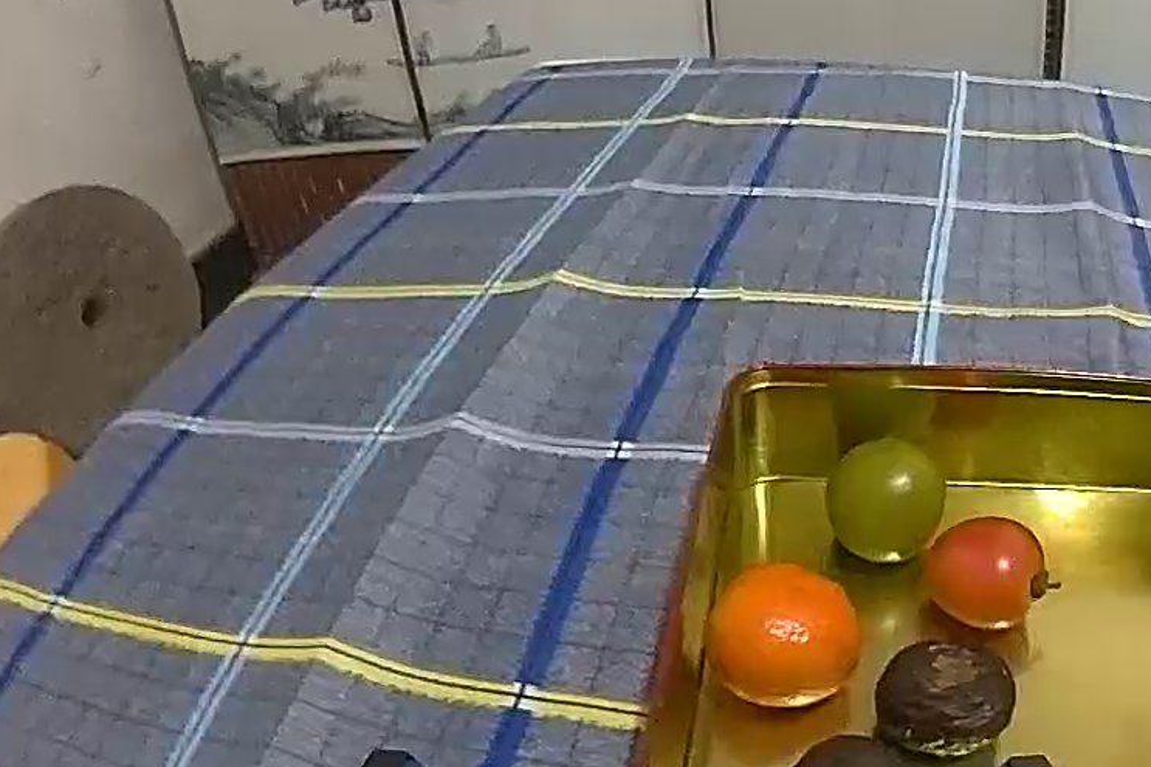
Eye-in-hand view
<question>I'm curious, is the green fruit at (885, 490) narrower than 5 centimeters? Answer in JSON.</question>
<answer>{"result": true}</answer>
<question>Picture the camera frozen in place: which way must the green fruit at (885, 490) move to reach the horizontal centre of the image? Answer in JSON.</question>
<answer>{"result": "left"}</answer>
